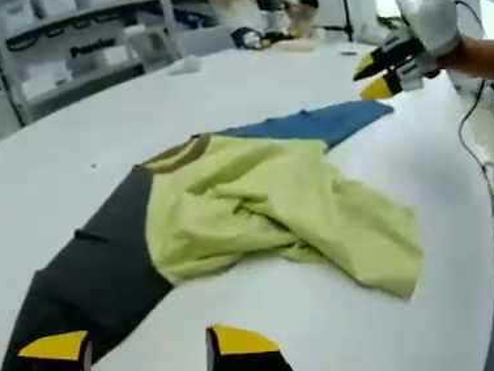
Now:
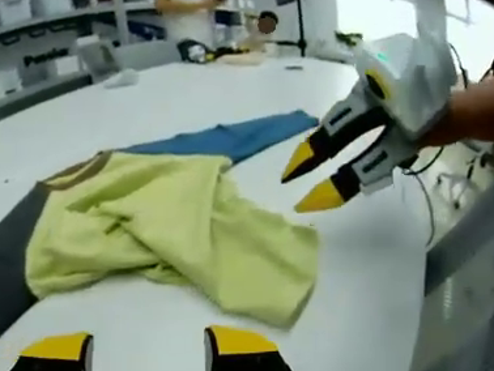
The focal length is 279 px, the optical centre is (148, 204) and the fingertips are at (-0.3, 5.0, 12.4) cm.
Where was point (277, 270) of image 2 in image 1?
[396, 245]
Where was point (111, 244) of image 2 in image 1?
[244, 226]
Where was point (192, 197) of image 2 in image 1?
[309, 179]
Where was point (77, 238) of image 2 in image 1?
[208, 220]
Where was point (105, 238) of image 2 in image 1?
[234, 220]
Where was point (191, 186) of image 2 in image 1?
[302, 168]
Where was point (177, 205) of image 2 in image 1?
[297, 186]
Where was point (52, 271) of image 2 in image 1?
[186, 255]
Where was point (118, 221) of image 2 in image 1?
[241, 203]
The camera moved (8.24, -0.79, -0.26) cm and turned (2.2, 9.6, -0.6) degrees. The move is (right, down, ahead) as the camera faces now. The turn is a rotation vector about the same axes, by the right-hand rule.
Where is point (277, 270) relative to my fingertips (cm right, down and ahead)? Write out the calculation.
Match in image 1: (396, 245)
Lens distortion: too large to triangulate
Depth ≈ 21.1 cm
Right of the camera ≈ 10.8 cm
Down from the camera ≈ 5.5 cm
Offset = (right, down, depth) − fingertips = (10.8, 5.5, 21.1) − (-0.3, 5.0, 12.4) = (11.1, 0.5, 8.7) cm
If I closed now, would that point be between the fingertips? no
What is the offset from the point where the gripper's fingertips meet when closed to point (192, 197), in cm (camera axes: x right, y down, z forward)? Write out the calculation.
Match in image 1: (309, 179)
Lens distortion: too large to triangulate
Depth ≈ 29.8 cm
Right of the camera = (x − centre x) × depth / focal length = (192 − 148) × 29.8 / 279 = 4.7 cm
Down from the camera = (y − centre y) × depth / focal length = (197 − 204) × 29.8 / 279 = -0.7 cm
Offset = (right, down, depth) − fingertips = (4.7, -0.7, 29.8) − (-0.3, 5.0, 12.4) = (5.0, -5.7, 17.4) cm
If I closed now, would that point be between the fingertips? no
